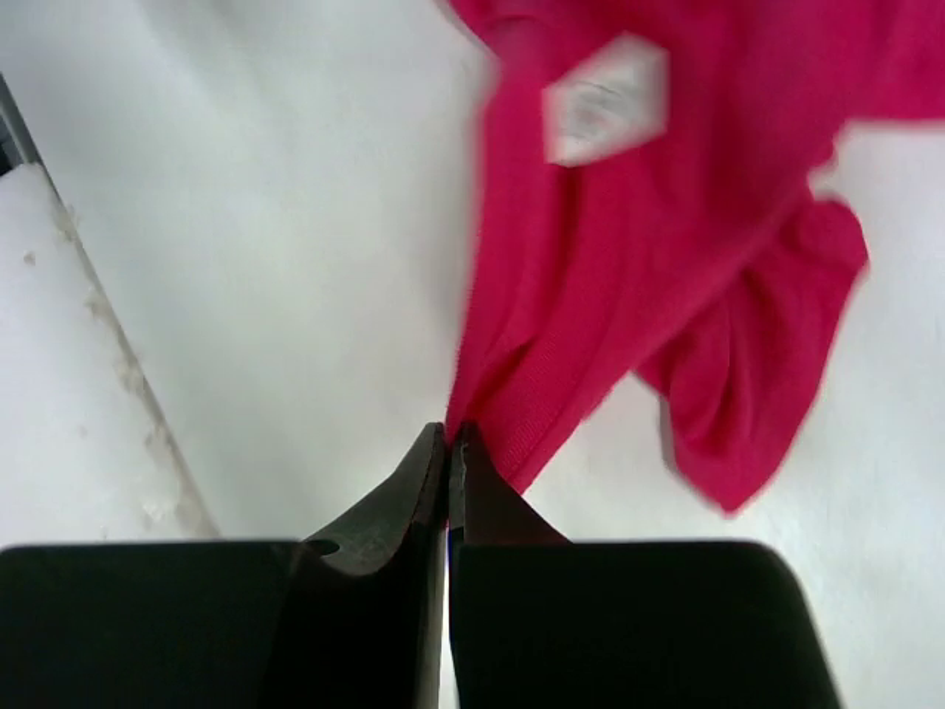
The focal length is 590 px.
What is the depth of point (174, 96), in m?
0.297
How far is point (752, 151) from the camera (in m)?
0.234
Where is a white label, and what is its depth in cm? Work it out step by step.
Location: (604, 101)
Opposite edges: (543, 103), (664, 96)
Size in the image = sqrt((664 - 543)^2 + (103 - 96)^2) = 121 px
Actual size: about 5.0 cm
Distance = focal length * actual size / size in the image = 590 * 5.0 / 121 = 24.4 cm
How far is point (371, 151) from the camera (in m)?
0.280
